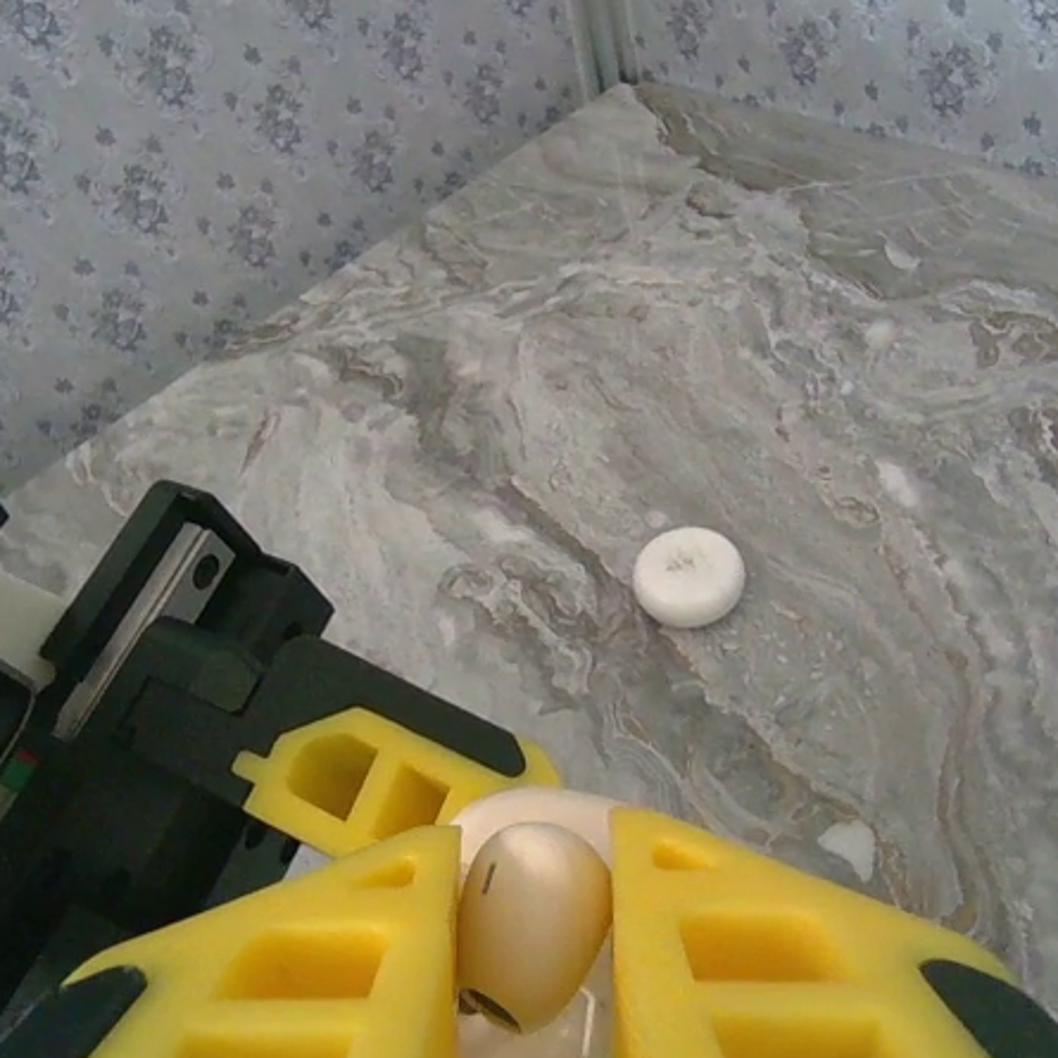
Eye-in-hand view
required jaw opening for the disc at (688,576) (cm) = 4.9
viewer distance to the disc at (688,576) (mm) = 408
